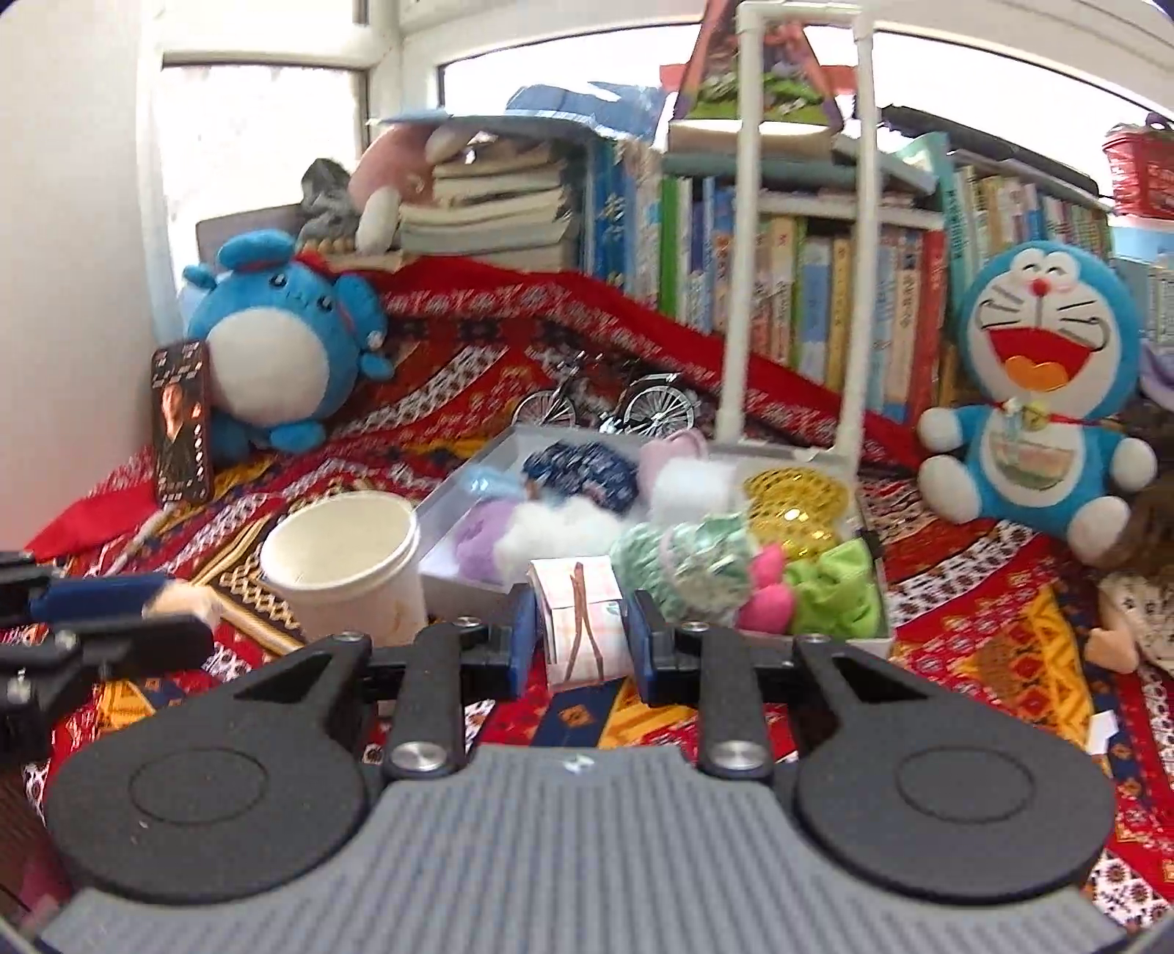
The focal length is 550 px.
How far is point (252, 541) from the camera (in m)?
0.390
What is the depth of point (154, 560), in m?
0.368
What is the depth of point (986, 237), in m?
0.401
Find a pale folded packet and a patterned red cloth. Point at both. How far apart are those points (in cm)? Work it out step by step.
Pale folded packet: pixel (584, 621), depth: about 12.9 cm
Patterned red cloth: pixel (991, 646), depth: about 25.4 cm
Gap in the image plane: about 26.4 cm
Depth gap = 25.4 - 12.9 = 12.5 cm
Distance = sqrt(gap in the image plane^2 + depth gap^2) = sqrt(26.4^2 + 12.5^2) = 29.2 cm
